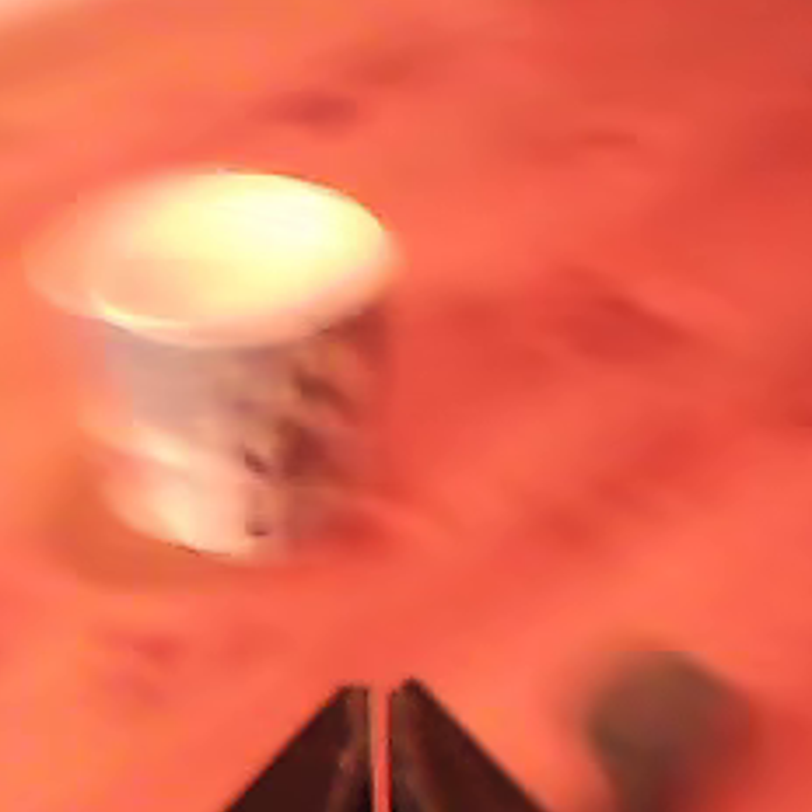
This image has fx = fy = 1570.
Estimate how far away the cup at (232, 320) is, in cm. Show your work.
Real span ~ 11.1 cm
Edges: (183, 172), (304, 534)
Span in pixels = sqrt((304 - 183)**2 + (534 - 172)**2) = 382 px
Distance from the camera = focal length * real span / span in pixels = 1570 * 11.1 / 382 = 45.6 cm
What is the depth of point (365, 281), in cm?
41.9
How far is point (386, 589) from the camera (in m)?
0.43
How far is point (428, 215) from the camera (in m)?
0.60
